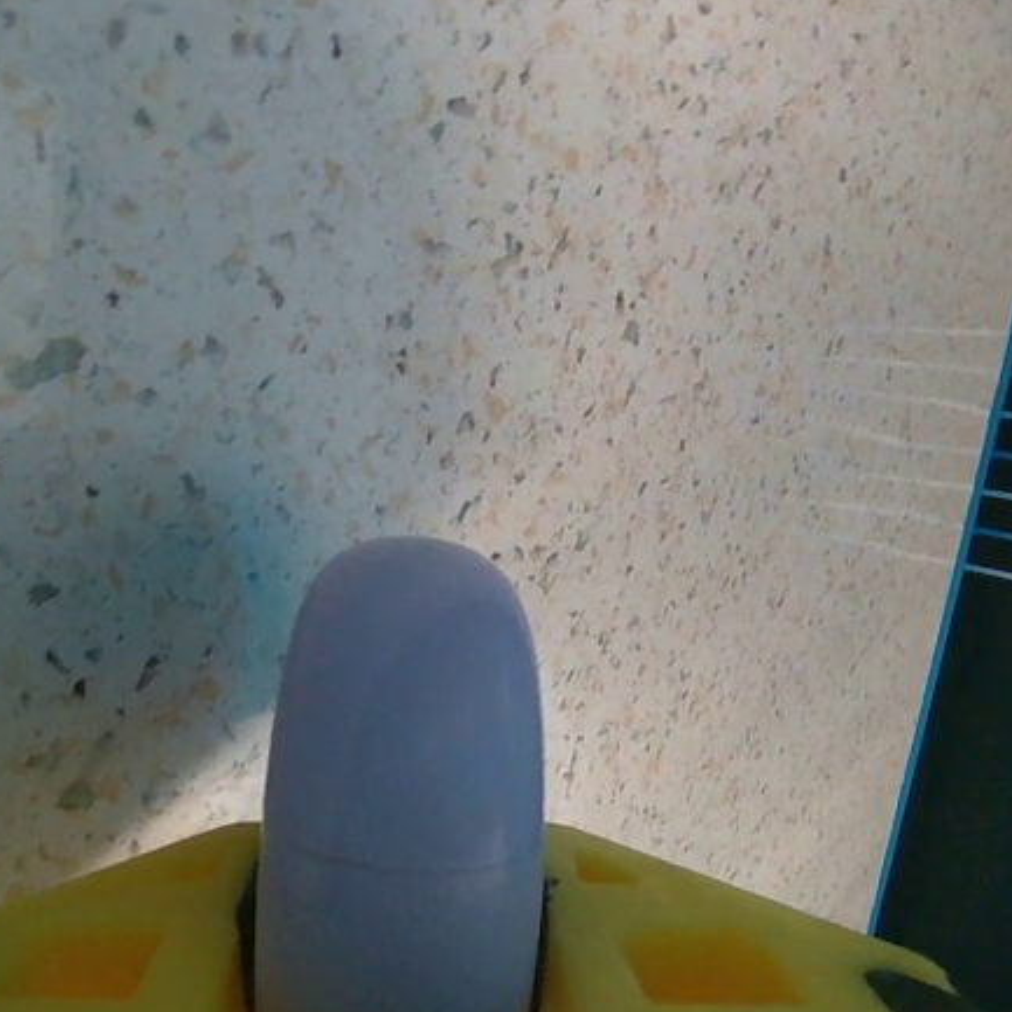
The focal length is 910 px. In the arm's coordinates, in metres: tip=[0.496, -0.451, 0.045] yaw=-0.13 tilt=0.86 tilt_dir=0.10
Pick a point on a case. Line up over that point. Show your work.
Case: at (398, 723)
Where the gripper would land: (237, 777)
Offset right in the picture ≈ -0.015 m (measured in the arm's xy plane; from this camera angle, the point appears right of the landing spot)
Offset up in the picture ≈ 0.027 m
Picture right, in the arm's axes = (cos(yaw), sin(yaw)) = (cos(-0.13), sin(-0.13)) = (0.992, -0.130)
Picture up, in the arm's axes = (-sin(yaw), cos(yaw)) = (0.130, 0.992)
Move = offset right × picture right + offset up × picture up = -0.015 × (0.992, -0.130) + 0.027 × (0.130, 0.992) = (-0.011, 0.029) m
New position = tip + move = (0.496, -0.451) + (-0.011, 0.029) = (0.485, -0.422) m
Length of the move = √((-0.011)² + 0.029²) = 0.031 m
Lined up already (within 0.02 m)? 0.031 ≥ 0.02, so no
